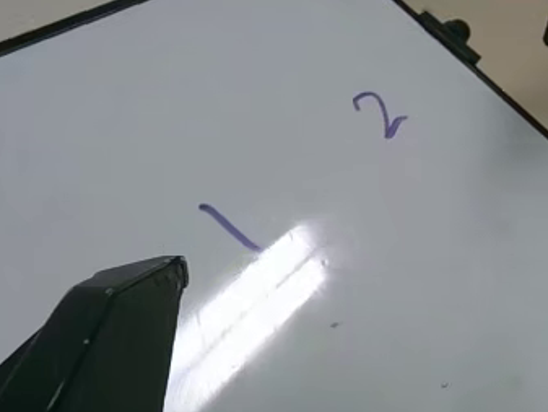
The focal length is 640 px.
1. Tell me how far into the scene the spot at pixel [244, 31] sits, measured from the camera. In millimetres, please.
245
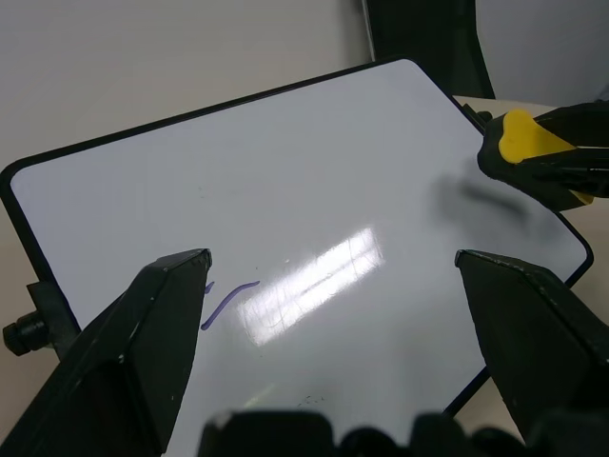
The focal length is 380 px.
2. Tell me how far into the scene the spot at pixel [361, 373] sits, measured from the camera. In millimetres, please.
164
